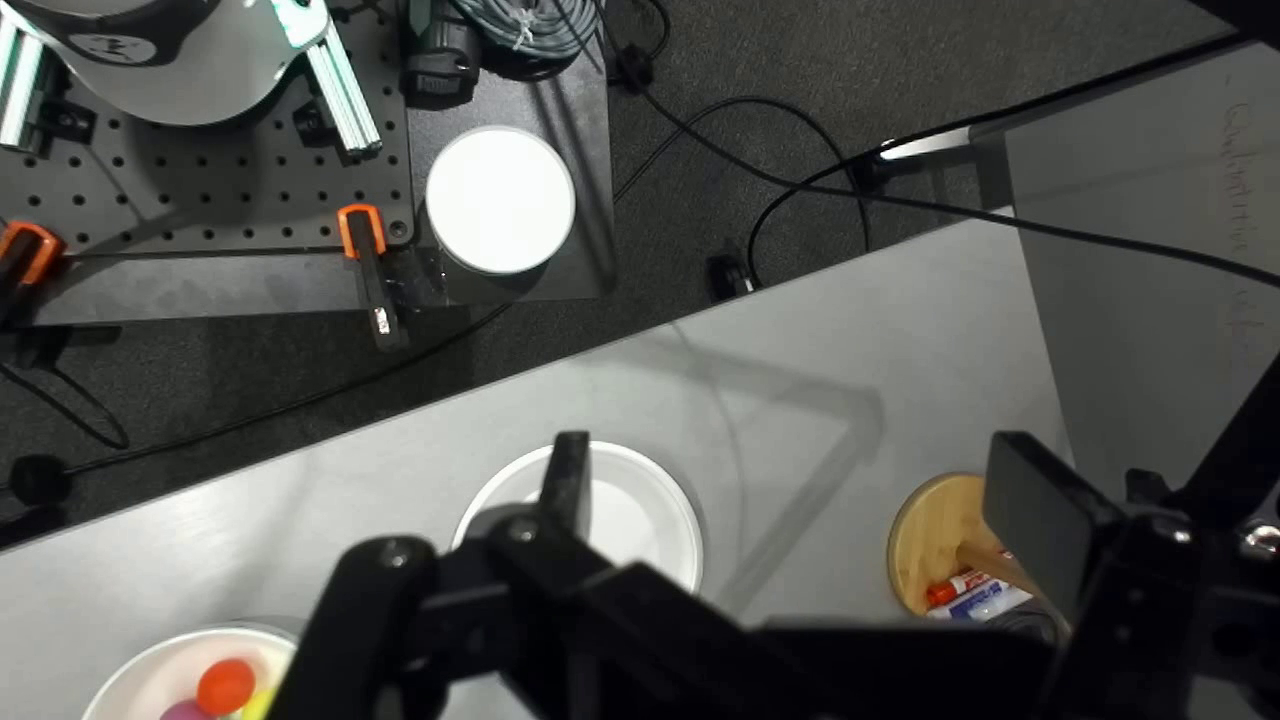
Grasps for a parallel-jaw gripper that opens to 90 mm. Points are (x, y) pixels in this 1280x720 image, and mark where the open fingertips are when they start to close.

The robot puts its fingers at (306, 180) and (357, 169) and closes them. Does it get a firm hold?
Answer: No

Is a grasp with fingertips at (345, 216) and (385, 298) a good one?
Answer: No

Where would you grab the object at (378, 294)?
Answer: [[349, 276], [400, 268]]

